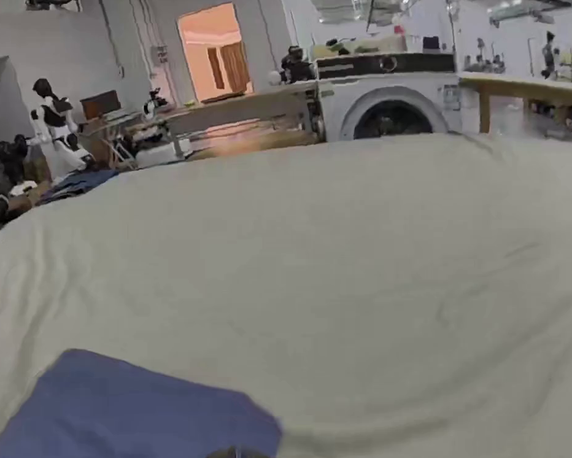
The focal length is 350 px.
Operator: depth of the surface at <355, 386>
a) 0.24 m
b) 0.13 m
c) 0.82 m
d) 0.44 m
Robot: a
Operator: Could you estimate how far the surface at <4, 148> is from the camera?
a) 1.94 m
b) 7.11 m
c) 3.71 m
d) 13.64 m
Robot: c
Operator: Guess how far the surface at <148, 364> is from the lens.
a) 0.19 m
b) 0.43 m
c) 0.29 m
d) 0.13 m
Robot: c
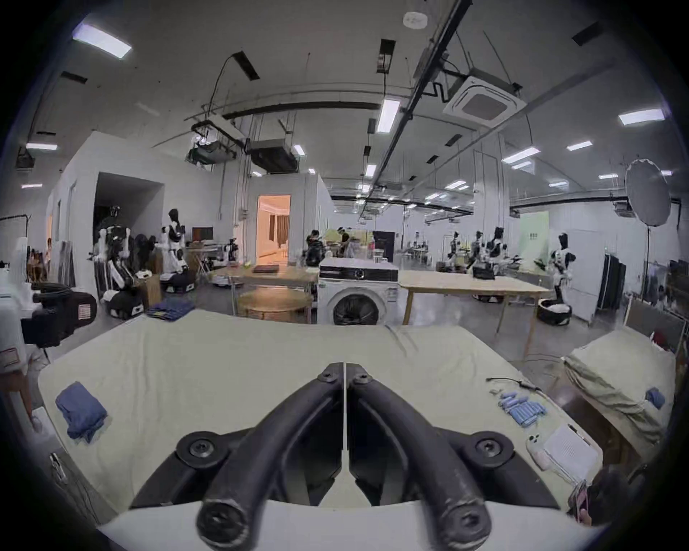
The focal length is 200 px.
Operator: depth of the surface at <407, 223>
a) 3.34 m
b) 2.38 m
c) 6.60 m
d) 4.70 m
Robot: c
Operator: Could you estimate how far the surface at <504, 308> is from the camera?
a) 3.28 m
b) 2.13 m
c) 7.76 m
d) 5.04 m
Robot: b
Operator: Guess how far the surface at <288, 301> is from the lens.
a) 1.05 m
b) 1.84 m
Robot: b
